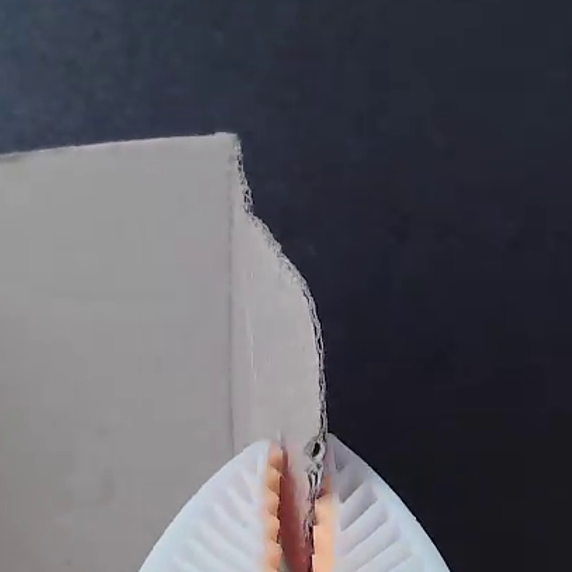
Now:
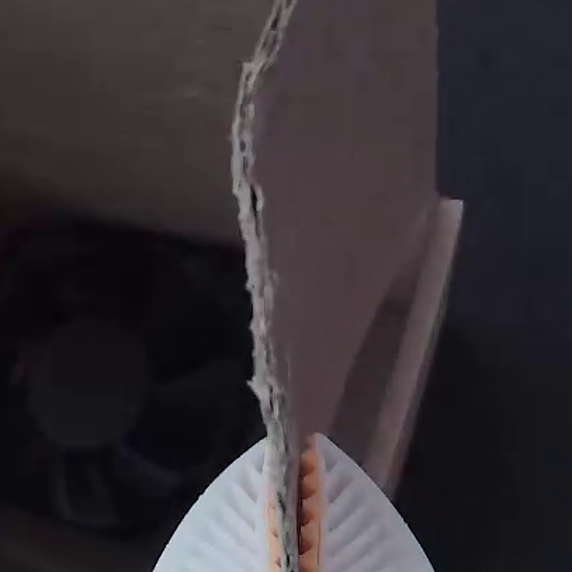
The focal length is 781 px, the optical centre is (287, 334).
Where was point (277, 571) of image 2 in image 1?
moved
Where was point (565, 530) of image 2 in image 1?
out of view
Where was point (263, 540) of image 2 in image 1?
moved
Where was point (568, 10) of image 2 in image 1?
[445, 248]
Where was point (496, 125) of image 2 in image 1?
[381, 403]
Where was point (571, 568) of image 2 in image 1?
out of view
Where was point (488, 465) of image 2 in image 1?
out of view
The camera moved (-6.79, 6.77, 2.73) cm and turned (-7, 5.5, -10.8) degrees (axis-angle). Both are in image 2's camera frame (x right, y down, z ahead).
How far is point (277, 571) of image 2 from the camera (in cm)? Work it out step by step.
Match in image 1: it moved, so can't triangulate
Depth ≈ 11.4 cm
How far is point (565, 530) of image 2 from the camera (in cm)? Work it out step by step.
Match in image 1: out of view, so can't triangulate
Depth ≈ 23.1 cm
